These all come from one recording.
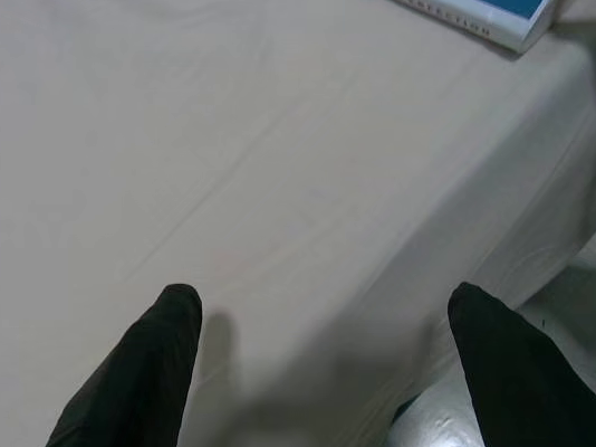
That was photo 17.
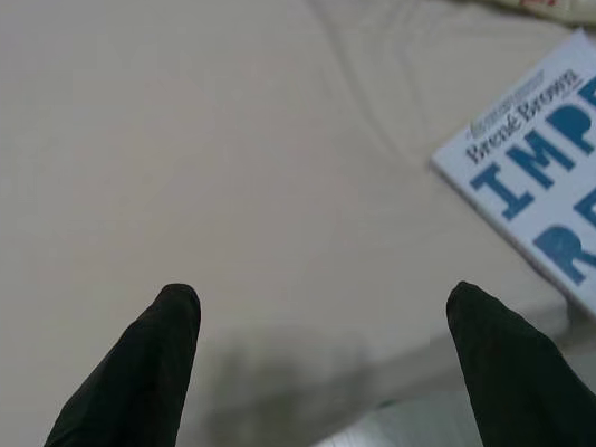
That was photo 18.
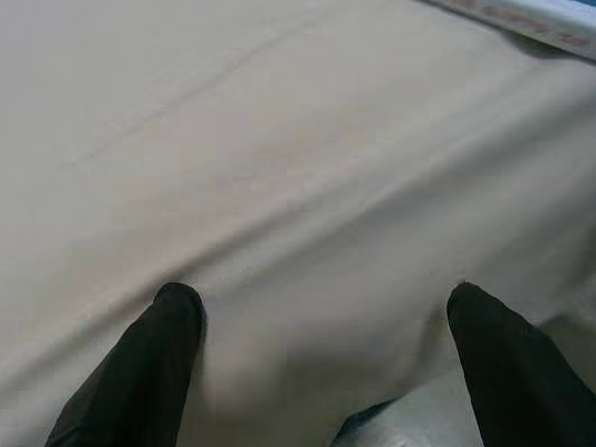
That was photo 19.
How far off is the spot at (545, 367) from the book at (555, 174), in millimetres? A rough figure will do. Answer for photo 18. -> About 295 millimeters.
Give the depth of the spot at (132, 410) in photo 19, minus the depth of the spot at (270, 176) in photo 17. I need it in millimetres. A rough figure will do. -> -101 millimeters.
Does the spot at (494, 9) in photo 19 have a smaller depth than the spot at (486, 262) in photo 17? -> Yep.
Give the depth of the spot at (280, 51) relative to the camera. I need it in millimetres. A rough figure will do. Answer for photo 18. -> About 407 millimeters.
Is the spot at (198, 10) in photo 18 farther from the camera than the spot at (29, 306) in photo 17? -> Yep.
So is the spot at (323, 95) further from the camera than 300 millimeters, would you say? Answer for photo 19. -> Nope.
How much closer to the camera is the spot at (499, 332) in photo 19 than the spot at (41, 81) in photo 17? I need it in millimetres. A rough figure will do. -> 138 millimeters.
